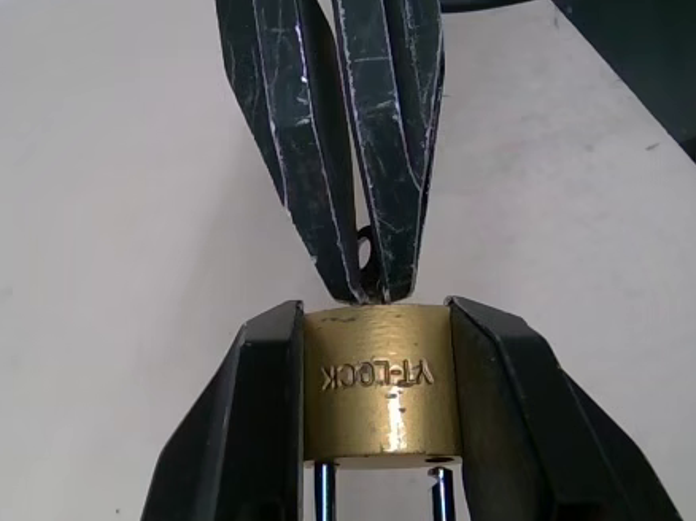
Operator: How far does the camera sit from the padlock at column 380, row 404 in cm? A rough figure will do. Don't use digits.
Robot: nine centimetres
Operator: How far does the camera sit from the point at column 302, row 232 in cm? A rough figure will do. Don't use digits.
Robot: nine centimetres
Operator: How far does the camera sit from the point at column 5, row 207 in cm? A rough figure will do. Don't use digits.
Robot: thirty-five centimetres
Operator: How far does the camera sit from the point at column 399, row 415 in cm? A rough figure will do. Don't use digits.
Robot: nine centimetres
